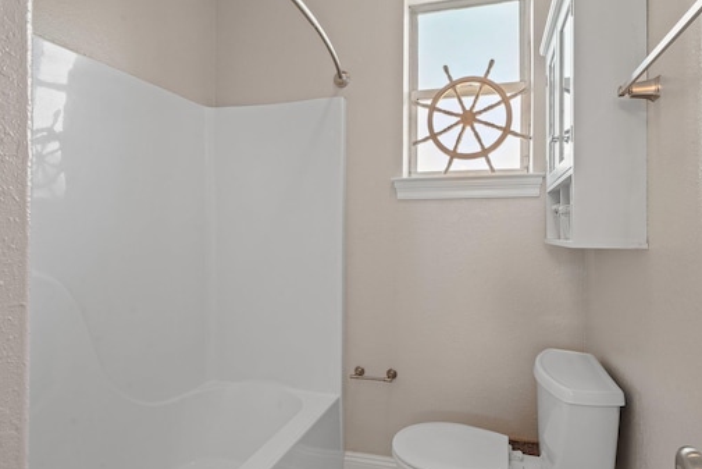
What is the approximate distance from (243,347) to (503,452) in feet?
4.33

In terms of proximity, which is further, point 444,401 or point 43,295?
point 444,401

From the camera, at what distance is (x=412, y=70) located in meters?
2.17

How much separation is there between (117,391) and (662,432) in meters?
1.79

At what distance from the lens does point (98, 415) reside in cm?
165

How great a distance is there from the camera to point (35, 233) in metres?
1.46

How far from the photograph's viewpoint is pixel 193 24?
2.25 metres

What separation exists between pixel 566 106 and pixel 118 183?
1.64 m

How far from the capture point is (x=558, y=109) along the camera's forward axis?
4.89 ft

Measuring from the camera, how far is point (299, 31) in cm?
224

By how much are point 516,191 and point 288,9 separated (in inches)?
56.8

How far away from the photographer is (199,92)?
230 cm

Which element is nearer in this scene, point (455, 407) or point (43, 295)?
point (43, 295)

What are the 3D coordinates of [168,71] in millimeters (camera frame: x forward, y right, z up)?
(2105, -831, 747)

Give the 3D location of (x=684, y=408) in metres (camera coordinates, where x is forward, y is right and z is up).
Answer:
(0.88, 0.69, -0.36)

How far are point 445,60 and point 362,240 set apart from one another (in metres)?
0.95

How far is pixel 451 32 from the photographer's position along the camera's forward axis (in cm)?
214

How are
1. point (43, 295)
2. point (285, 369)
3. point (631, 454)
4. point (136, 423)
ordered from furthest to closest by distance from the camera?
point (285, 369)
point (136, 423)
point (43, 295)
point (631, 454)

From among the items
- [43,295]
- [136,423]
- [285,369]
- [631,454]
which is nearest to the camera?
[631,454]

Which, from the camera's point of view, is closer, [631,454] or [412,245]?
[631,454]

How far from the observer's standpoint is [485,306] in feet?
6.34

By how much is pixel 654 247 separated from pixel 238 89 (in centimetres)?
202

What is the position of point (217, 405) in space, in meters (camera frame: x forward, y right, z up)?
(2.21, -0.65, -0.84)
